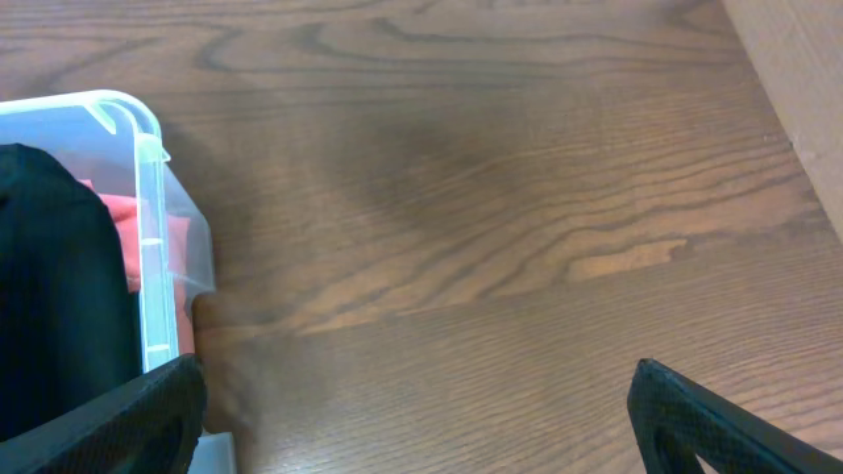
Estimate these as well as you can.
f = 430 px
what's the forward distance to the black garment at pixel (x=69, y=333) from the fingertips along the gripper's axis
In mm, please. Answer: Still 100 mm.
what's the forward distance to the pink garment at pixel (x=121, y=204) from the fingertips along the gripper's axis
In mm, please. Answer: Still 184 mm.
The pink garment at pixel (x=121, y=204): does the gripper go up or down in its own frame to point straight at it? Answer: Shift down.
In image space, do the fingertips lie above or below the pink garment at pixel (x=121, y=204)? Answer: In the shot, the fingertips are below the pink garment at pixel (x=121, y=204).
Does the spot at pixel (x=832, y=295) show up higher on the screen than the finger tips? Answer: Yes.
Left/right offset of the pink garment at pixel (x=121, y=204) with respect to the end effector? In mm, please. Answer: Estimate: 192 mm left.
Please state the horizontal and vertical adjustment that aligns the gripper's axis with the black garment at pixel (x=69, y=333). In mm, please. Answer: Move 176 mm left and 62 mm down.
